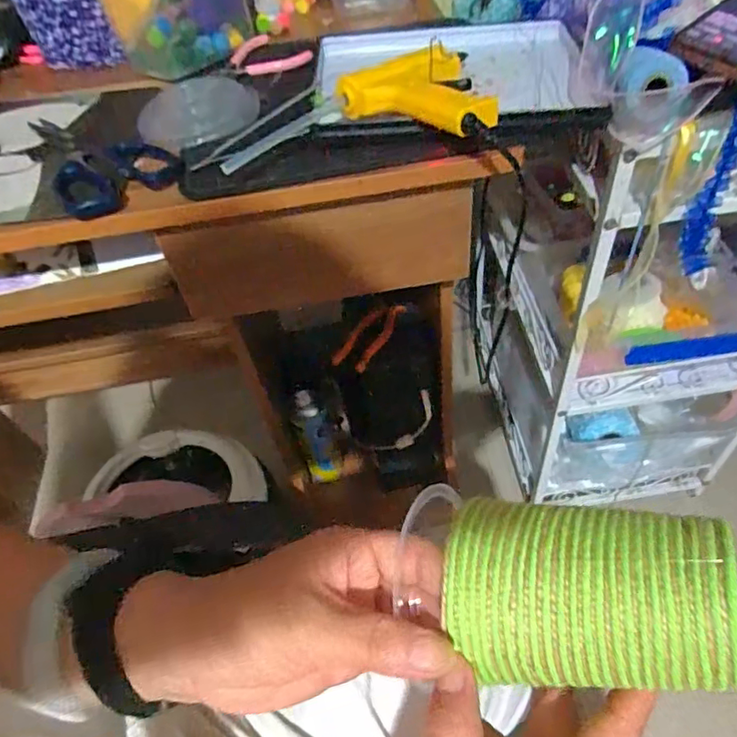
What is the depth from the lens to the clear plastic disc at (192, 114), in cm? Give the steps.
Opposite edges: (138, 131), (257, 91)
True size across the line of sight: about 11.0 cm
Size in the image = sqrt((257 - 138)^2 + (131 - 91)^2) = 126 px
Focal length: about 560 px
Distance from the camera = focal length * true size / size in the image = 560 * 11.0 / 126 = 48.9 cm
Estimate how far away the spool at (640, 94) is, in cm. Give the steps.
Opposite edges: (664, 50), (627, 147)
True size across the line of sight: about 8.1 cm
Size in the image = sqrt((664 - 627)^2 + (147 - 50)^2) = 104 px
Distance from the camera = focal length * true size / size in the image = 560 * 8.1 / 104 = 43.6 cm
